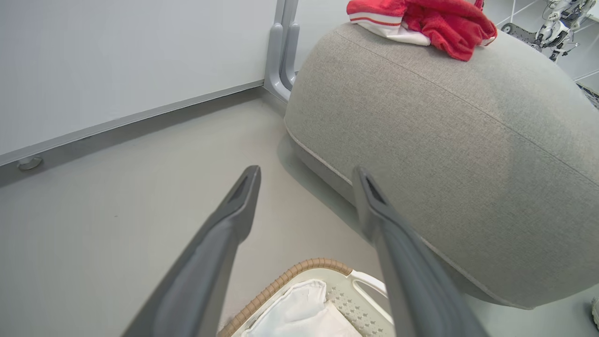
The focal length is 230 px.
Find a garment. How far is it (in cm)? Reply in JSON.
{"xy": [446, 24], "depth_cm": 31.4}
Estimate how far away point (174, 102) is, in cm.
52.0
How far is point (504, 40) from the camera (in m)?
0.40
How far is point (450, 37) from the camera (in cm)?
31.5
